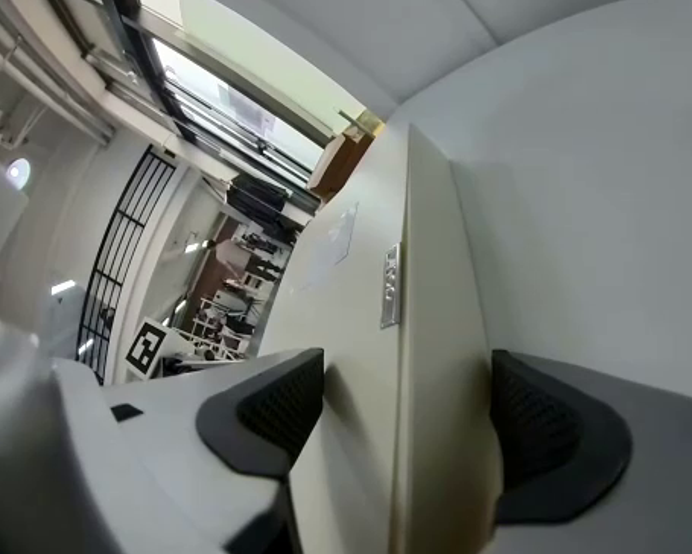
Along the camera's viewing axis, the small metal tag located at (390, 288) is 4 in out.
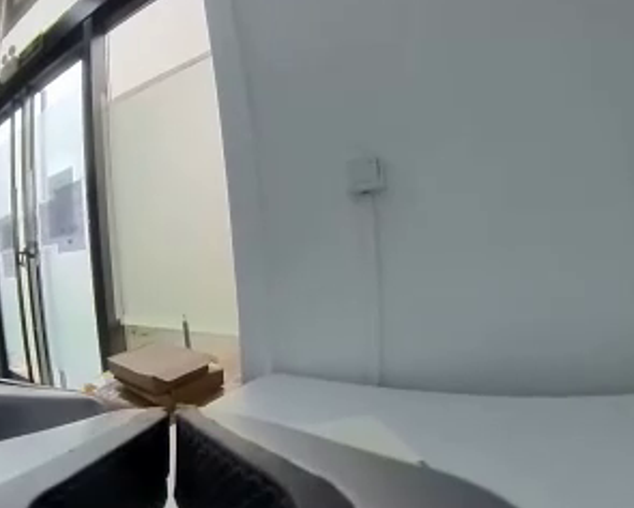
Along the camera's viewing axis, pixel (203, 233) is 51 in out.
